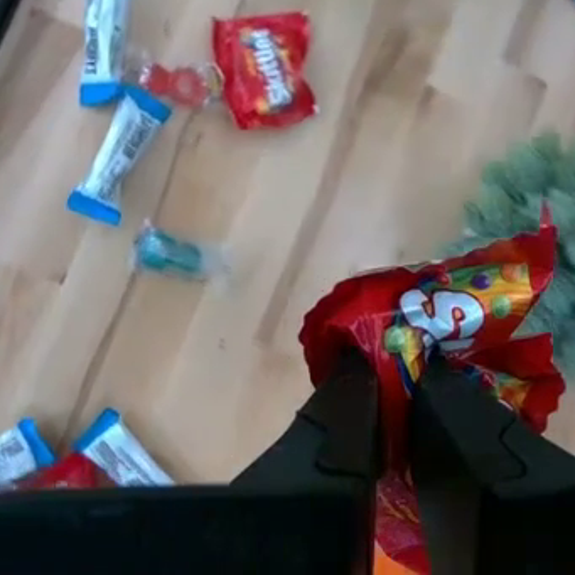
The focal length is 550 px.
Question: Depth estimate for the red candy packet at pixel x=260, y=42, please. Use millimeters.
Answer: 369 mm

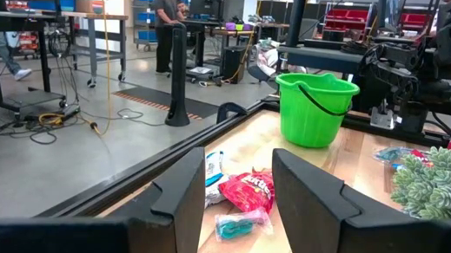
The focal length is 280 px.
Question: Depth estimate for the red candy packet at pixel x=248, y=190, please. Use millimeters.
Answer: 382 mm

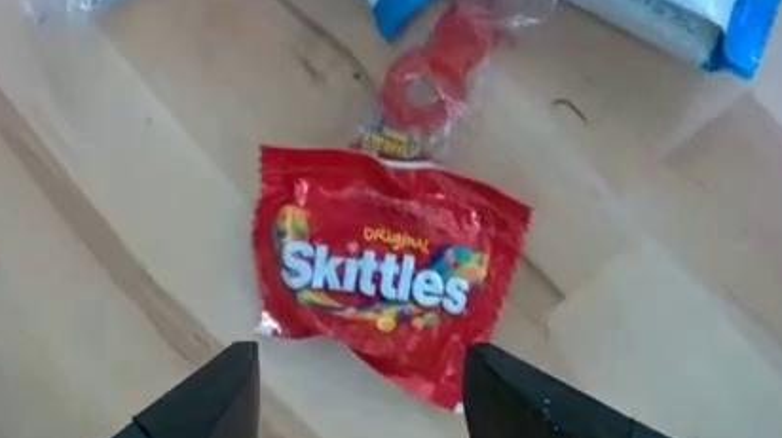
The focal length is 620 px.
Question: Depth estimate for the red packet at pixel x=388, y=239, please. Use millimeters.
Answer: 180 mm

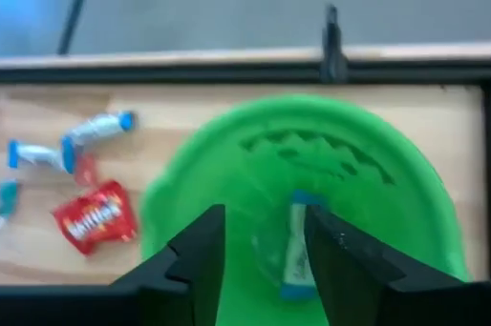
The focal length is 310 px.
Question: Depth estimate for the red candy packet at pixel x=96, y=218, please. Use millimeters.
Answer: 329 mm

